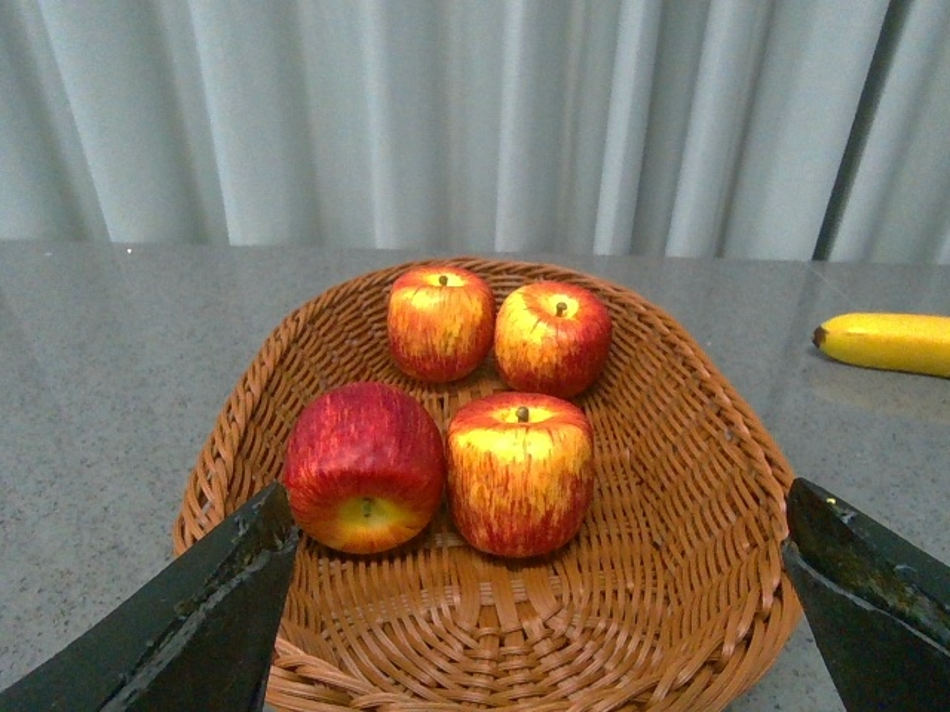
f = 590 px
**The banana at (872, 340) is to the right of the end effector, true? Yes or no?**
Yes

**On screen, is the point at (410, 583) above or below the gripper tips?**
Below

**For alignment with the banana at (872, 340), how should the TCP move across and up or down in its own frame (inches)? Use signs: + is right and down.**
(11.2, 5.2)

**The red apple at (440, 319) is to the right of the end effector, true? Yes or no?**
No

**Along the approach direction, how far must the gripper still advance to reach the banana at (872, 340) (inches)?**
12.0

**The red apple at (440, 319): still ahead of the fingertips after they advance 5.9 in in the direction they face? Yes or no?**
Yes

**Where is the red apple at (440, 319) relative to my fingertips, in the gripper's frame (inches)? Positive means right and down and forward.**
(-1.1, 3.3, 9.6)

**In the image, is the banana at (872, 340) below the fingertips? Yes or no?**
No

